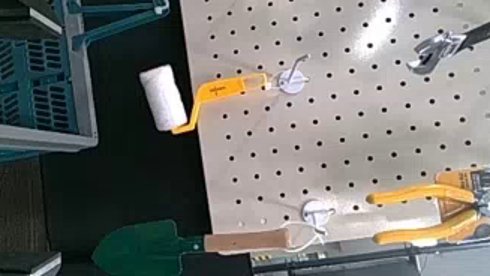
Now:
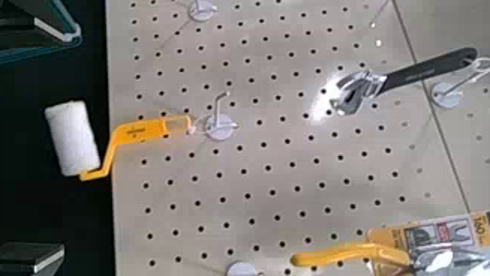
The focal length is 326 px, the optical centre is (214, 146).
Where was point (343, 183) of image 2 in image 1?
[410, 130]
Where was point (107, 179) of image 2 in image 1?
[194, 132]
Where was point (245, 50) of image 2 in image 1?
[313, 3]
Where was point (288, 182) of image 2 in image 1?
[357, 130]
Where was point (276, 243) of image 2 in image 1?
[346, 184]
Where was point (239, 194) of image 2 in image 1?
[311, 142]
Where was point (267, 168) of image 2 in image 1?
[337, 118]
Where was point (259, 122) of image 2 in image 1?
[329, 75]
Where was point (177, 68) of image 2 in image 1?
[249, 26]
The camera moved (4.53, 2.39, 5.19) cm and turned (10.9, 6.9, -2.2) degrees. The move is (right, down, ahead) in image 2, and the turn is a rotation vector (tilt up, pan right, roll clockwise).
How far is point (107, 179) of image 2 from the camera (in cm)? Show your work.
Same point in image 1: (194, 132)
Lens distortion: small
Without the rotation = (194, 132) rotated by (-10.9, -6.9, 2.2) degrees = (153, 193)
Disparity in x = 153 − 107 = 46 px
Pixels from centre = 153 − 214 = -61 px
Depth = (focal length × move right − pixels from centre × move ahead) / disparity = (326 × 4.53 − (-61) × 5.19) / 46 = (1476.78 − (-316.59)) / 46 = 1793.37 / 46 = 39.0 cm
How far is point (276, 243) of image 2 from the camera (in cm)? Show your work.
Same point in image 1: (346, 184)
Lens distortion: small
Without the rotation = (346, 184) rotated by (-10.9, -6.9, 2.2) degrees = (304, 251)
Disparity in x = 304 − 276 = 28 px
Pixels from centre = 304 − 214 = 90 px
Depth = (focal length × move right − pixels from centre × move ahead) / disparity = (326 × 4.53 − 90 × 5.19) / 28 = (1476.78 − 467.1) / 28 = 1009.68 / 28 = 36.1 cm
